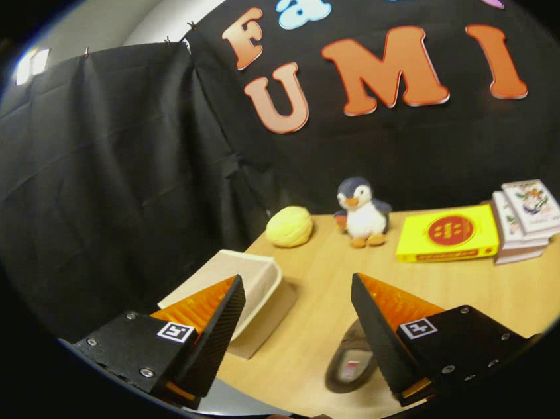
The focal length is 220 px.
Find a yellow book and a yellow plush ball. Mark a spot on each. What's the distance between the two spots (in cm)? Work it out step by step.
Yellow book: at (449, 234), depth ~ 42.0 cm
Yellow plush ball: at (290, 222), depth ~ 69.0 cm
Gap across the image ~ 38.7 cm
Depth gap = 69.0 - 42.0 = 27.0 cm
Total distance = sqrt(gap across the image**2 + depth gap**2) = sqrt(38.7**2 + 27.0**2) = 47.2 cm
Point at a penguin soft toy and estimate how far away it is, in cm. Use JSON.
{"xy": [361, 218], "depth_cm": 56.8}
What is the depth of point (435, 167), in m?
0.696
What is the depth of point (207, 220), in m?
1.058
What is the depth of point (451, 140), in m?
0.610
